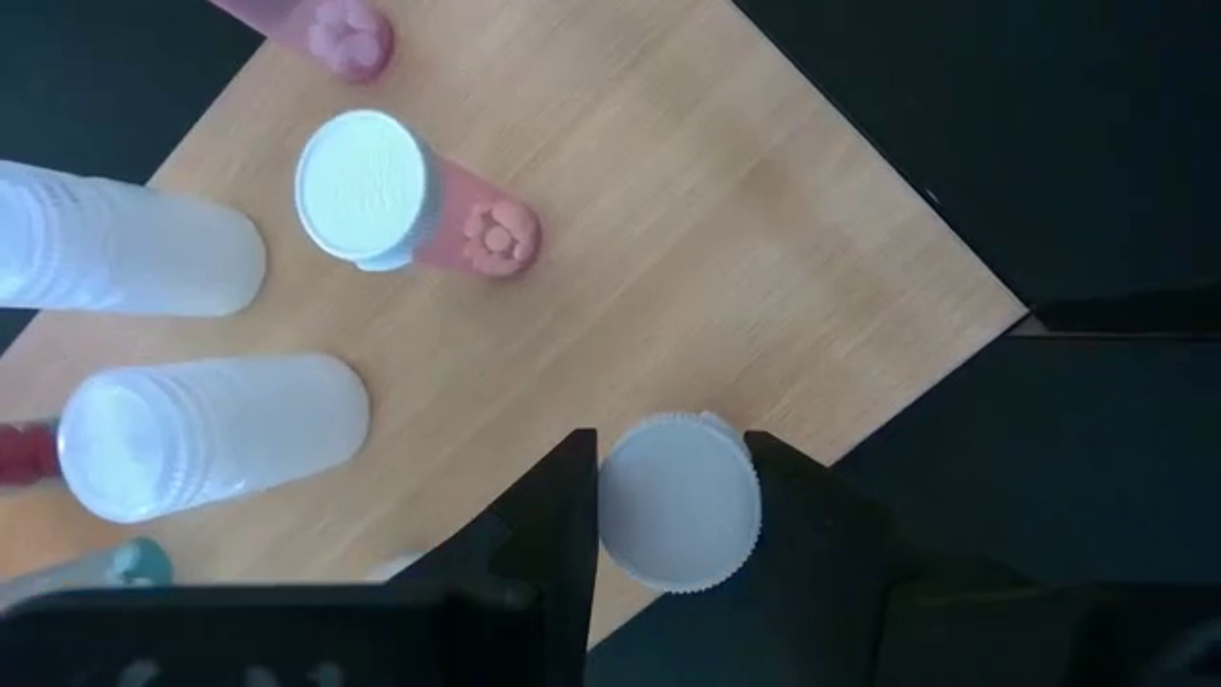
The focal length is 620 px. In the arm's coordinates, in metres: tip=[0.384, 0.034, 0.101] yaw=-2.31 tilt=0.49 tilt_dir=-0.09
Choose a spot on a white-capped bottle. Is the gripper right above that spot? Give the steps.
White-capped bottle: at (680, 500)
Spot straight below the gripper: (673, 457)
Error right in the picture: about 0.005 m
Error up in the picture: about -0.004 m
Picture right, in the arm's axes = (cos(yaw), sin(yaw)) = (cos(-2.31), sin(-2.31)) = (-0.674, -0.739)
Picture up, in the arm's axes = (-sin(yaw), cos(yaw)) = (0.739, -0.674)
Move = error right * picture right + error up * picture up = 0.005 * (-0.674, -0.739) + (-0.004) * (0.739, -0.674) = (-0.006, -0.001) m
Target = tip + move = (0.384, 0.034) + (-0.006, -0.001) = (0.378, 0.033) m
Distance to move = sqrt((-0.006)^2 + (-0.001)^2) = 0.006 m
Lined up (within 0.02 m)? 0.006 < 0.02, so yes
